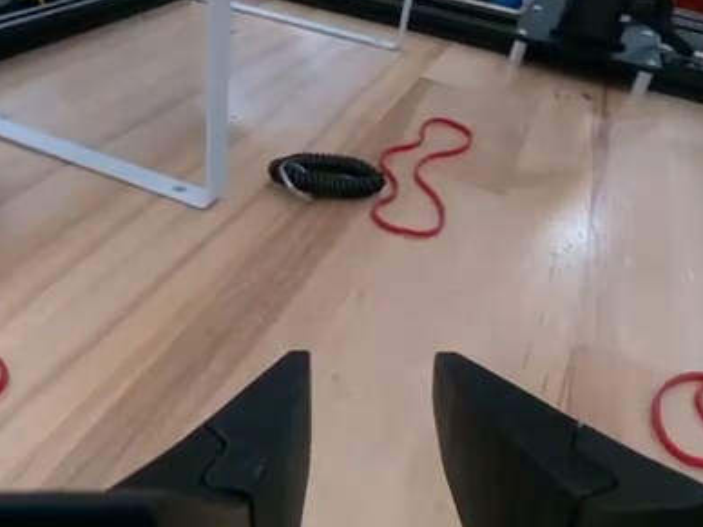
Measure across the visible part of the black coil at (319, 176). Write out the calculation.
Actual span ≈ 5.9 cm
Endpoints: (270, 176), (383, 176)
Apparent span = 383 − 270 = 113 px
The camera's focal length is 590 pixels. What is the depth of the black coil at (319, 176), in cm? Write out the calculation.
Distance from the camera = focal length × actual span / apparent span = 590 × 5.9 / 113 = 30.8 cm
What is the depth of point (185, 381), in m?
0.200
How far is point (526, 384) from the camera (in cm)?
21.8
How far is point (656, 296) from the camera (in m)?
0.271
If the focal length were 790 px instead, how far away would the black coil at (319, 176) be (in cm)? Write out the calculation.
Distance from the camera = focal length × actual span / apparent span = 790 × 5.9 / 113 = 41.2 cm
